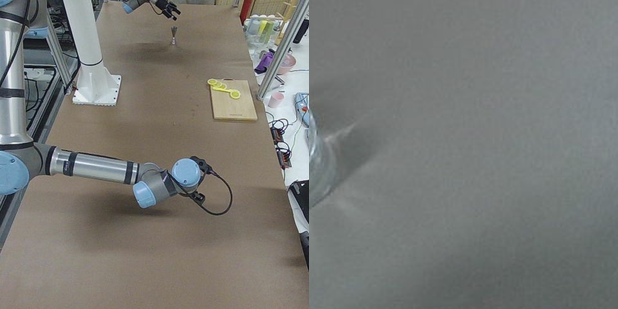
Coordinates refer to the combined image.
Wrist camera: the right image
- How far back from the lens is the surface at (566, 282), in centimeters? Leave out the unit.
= 28.8
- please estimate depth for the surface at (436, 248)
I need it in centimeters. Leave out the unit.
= 28.9
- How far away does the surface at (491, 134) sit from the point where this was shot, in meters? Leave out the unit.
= 0.303
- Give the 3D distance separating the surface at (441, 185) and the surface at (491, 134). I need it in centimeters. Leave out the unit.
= 3.8
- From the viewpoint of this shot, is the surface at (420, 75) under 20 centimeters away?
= nope
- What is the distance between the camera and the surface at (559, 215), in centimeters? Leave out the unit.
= 29.5
